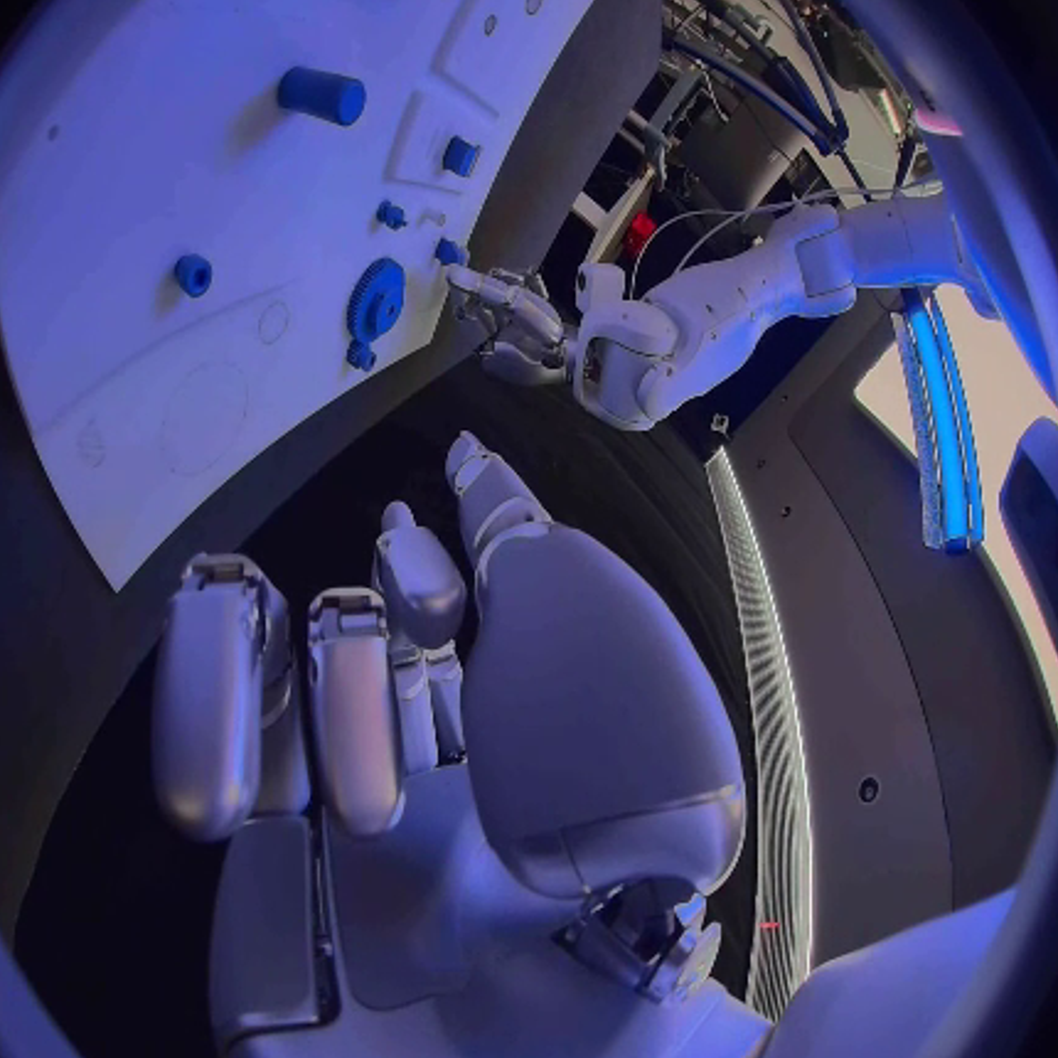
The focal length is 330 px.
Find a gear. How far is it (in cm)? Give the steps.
Location: (372, 301)
Opposite edges: (357, 340), (396, 263)
Size in the image = √((396 − 357)² + (340 − 263)²) = 86 px
True size ≈ 5.9 cm
Distance from the camera = focal length × true size ÷ size in the image = 330 × 5.9 ÷ 86 = 22.6 cm
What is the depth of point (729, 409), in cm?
240.9
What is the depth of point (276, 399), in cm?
19.9
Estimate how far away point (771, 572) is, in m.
1.52
